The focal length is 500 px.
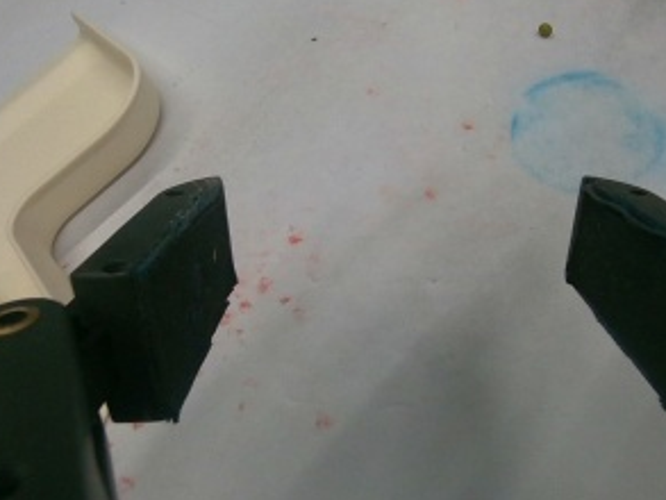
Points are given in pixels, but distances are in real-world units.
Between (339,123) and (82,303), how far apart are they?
12.5 centimetres

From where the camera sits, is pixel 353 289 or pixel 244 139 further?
pixel 244 139

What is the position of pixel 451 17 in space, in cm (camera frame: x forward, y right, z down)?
(19.1, 4.7, -9.3)

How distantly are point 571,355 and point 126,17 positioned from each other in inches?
10.41

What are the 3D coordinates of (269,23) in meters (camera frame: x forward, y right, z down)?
(0.224, -0.028, -0.102)

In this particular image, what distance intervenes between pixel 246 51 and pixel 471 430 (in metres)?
0.180

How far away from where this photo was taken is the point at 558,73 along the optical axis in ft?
0.533

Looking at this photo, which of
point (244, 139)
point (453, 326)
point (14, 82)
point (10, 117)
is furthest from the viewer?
point (14, 82)

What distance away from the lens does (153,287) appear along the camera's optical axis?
0.257 ft

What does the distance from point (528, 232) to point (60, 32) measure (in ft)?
0.877

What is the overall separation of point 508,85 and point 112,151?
0.483ft

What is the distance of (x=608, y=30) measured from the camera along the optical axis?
16.4cm

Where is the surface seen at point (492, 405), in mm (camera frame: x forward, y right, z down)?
(122, 40, 39)

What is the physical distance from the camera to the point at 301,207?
16.9 centimetres

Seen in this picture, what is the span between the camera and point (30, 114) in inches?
9.38

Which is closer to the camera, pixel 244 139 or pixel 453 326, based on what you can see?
pixel 453 326

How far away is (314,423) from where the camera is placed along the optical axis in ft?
0.440

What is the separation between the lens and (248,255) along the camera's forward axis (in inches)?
6.55

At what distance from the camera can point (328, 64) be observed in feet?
0.653

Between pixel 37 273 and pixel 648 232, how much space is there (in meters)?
0.172

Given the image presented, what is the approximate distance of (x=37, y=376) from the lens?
64 mm

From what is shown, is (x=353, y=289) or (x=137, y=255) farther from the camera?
(x=353, y=289)

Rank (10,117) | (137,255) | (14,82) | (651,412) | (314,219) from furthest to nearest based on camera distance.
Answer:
(14,82), (10,117), (314,219), (651,412), (137,255)
